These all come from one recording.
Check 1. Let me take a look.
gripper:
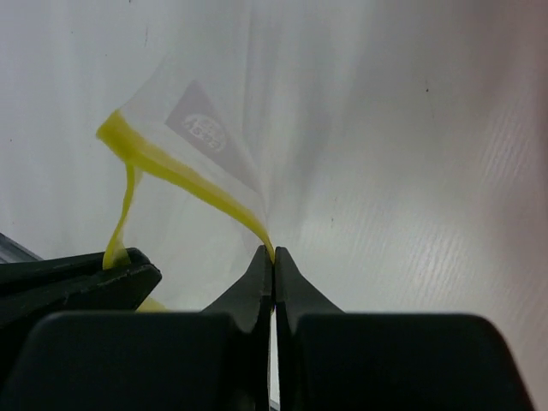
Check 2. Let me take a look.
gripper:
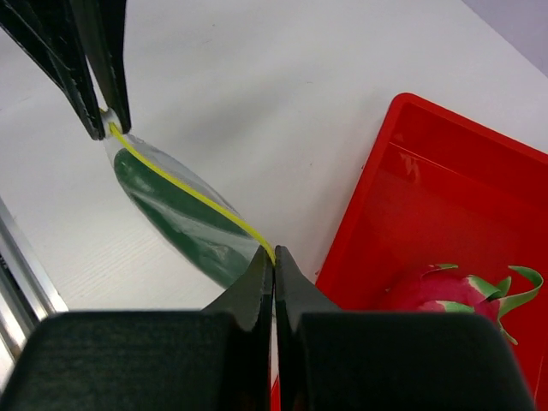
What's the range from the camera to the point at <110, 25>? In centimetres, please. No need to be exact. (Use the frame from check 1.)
29cm

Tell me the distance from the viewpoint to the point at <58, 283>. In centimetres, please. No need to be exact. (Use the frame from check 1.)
12cm

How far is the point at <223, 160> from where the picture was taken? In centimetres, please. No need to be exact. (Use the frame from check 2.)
41cm

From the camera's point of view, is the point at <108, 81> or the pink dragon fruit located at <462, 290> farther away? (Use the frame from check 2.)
The pink dragon fruit located at <462, 290>

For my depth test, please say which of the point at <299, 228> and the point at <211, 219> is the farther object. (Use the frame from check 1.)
The point at <211, 219>

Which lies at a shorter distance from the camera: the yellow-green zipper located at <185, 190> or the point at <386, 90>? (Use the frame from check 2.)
The yellow-green zipper located at <185, 190>

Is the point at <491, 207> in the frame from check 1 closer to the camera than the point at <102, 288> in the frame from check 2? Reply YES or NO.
YES

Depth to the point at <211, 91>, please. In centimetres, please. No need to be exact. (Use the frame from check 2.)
44cm

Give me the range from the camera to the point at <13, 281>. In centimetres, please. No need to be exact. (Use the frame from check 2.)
35cm

